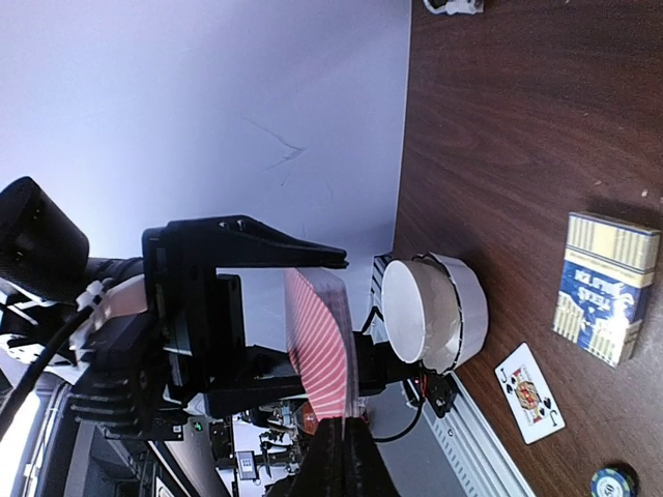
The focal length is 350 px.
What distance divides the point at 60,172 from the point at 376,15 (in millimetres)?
558

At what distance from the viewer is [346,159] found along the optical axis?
0.551 meters

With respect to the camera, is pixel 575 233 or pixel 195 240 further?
pixel 575 233

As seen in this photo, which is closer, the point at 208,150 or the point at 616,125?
the point at 616,125

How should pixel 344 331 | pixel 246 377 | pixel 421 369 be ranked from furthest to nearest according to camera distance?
1. pixel 421 369
2. pixel 246 377
3. pixel 344 331

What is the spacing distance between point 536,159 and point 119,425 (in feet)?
1.033

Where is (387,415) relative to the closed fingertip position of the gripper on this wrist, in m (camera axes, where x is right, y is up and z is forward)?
(0.103, -0.293, 0.566)

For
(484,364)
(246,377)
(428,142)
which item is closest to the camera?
(246,377)

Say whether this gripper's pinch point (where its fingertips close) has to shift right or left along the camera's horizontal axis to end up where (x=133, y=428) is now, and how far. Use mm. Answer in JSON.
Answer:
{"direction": "left", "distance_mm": 68}

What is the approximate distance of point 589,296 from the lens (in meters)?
0.193

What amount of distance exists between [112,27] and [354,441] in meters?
0.564

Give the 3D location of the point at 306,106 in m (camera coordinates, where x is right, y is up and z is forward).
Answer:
(-0.046, 0.209, 0.496)

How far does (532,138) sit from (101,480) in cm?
536.4

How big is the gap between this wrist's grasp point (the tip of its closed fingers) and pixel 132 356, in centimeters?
7.2

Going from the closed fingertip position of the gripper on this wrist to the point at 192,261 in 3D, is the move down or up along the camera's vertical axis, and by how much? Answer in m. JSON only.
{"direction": "up", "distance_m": 0.047}

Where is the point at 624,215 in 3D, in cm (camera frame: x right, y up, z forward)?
(18.9, 2.0, 17.7)

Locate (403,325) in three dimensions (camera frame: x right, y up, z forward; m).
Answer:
(0.077, -0.091, 0.392)

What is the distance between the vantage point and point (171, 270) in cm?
16.2

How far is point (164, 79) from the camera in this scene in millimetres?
427

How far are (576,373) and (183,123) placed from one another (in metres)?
0.561

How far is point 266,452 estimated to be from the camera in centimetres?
319.5

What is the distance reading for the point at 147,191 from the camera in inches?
19.81

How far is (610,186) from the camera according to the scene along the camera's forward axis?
185mm

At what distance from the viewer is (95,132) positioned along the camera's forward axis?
43.4 cm

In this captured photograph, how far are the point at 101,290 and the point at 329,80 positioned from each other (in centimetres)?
45.2

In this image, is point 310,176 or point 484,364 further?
point 310,176

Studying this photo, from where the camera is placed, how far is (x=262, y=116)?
1.610 ft
